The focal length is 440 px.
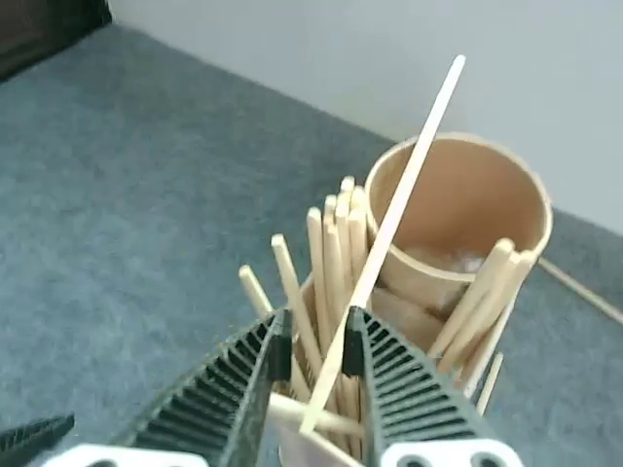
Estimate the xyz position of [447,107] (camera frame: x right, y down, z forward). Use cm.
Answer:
(11.6, -11.9, 41.5)

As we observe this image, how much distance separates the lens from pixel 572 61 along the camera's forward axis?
331mm

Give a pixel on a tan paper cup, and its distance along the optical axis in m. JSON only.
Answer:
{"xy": [457, 214], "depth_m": 0.227}

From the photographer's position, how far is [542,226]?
171mm

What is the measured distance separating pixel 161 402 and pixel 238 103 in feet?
1.50

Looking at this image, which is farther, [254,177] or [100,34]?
[100,34]

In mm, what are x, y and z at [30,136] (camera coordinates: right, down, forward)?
(-309, -103, 463)

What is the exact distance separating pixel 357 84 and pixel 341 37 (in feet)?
0.16

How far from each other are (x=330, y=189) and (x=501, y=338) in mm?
198

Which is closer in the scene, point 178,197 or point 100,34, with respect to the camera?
point 178,197

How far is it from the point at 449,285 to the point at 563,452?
200 millimetres

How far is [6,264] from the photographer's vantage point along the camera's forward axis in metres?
0.37

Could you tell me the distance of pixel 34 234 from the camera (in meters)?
0.39

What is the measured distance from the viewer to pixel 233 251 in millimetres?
375

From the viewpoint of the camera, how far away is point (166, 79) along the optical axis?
527 millimetres

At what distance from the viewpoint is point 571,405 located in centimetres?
30.8

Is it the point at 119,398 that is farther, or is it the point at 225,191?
the point at 225,191

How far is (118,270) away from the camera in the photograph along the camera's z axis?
0.36 m
